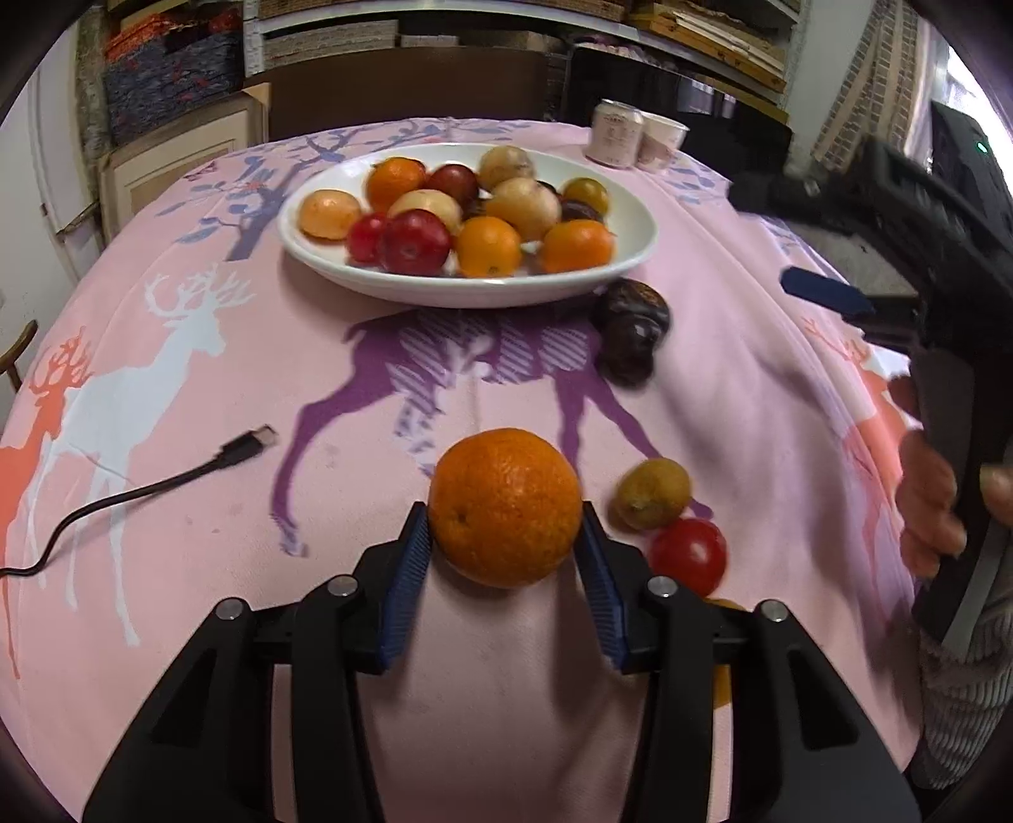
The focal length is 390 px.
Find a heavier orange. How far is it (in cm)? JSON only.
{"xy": [504, 496], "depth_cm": 9.4}
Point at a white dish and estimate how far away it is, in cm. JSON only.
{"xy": [634, 230], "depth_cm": 23.5}
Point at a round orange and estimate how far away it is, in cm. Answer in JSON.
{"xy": [487, 247], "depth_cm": 17.8}
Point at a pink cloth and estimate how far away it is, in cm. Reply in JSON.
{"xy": [504, 715], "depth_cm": 9.5}
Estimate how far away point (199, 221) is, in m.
0.256
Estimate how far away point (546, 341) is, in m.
0.192
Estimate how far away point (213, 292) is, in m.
0.194
